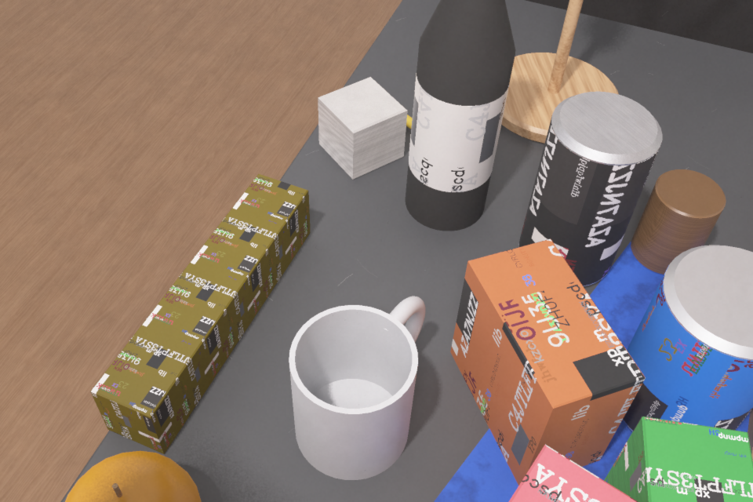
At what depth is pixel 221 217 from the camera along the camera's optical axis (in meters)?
1.575

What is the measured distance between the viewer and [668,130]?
65.5cm

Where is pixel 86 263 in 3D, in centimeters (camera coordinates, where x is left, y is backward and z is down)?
(54.9, -148.5, 2.5)

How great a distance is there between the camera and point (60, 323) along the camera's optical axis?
1393 millimetres

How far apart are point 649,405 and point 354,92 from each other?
310 millimetres

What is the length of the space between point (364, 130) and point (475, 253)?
12.1 cm

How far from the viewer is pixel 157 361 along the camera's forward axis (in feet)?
1.438

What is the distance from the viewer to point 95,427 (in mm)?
1264

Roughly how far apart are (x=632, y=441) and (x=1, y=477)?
116.7 centimetres

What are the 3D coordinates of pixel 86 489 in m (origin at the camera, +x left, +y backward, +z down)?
(0.138, -0.373, 0.113)

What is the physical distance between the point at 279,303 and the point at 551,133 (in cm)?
20.7

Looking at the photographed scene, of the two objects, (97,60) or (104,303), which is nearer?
(104,303)

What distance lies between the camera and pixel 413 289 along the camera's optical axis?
53.5 centimetres

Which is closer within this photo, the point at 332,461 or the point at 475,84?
the point at 332,461

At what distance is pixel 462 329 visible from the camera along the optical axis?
1.540 feet

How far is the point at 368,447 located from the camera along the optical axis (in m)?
0.416

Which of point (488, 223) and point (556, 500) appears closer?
point (556, 500)

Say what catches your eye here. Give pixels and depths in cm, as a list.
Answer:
- box (540, 358): 39.2 cm
- mug (355, 376): 48.1 cm
